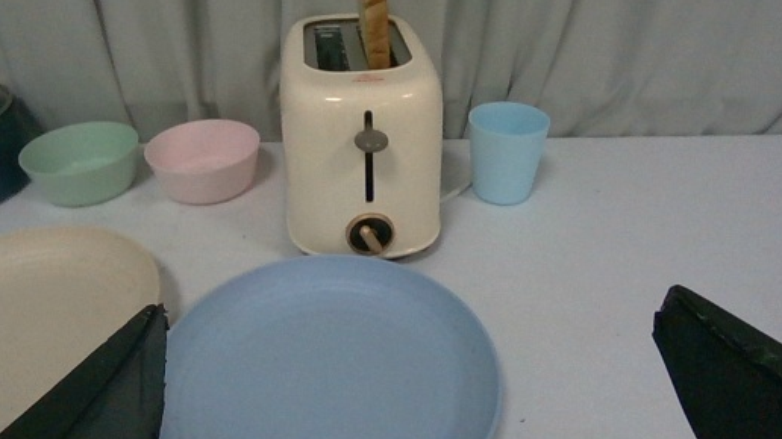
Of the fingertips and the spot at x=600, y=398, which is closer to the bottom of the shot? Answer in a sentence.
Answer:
The spot at x=600, y=398 is nearer the bottom of the shot than the fingertips.
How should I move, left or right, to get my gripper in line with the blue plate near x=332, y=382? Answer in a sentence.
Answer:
To bring the tool in line with the blue plate near x=332, y=382, nudge it left.
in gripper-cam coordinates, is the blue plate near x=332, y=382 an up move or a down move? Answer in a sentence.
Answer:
In the wrist camera image, pointing straight at the blue plate near x=332, y=382 requires the gripper to move down.
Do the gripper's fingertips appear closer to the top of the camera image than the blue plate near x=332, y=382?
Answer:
Yes.
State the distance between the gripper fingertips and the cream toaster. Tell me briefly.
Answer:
Distance from the fingertips to the cream toaster: 353 mm.
